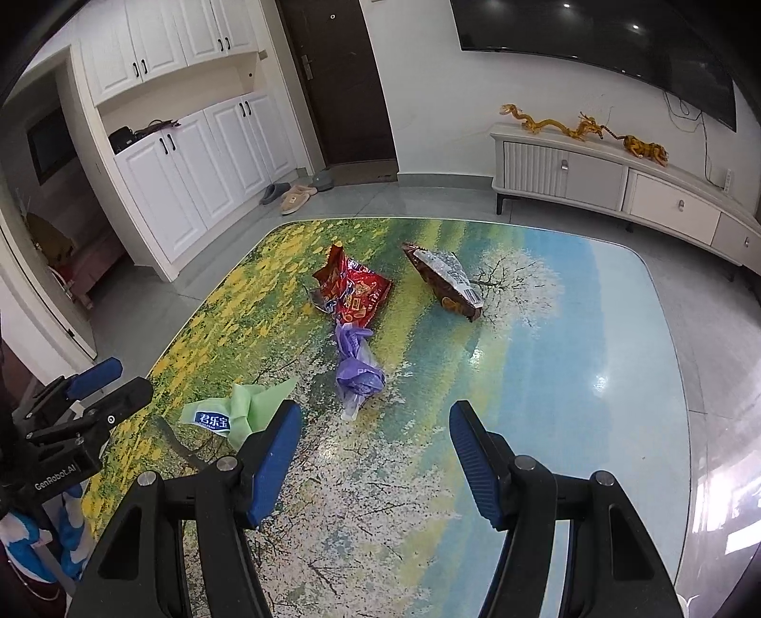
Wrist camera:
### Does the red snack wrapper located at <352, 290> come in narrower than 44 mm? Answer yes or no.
No

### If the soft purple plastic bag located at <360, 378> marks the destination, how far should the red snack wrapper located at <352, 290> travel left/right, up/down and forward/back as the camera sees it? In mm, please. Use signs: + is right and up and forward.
[12, -70, -77]

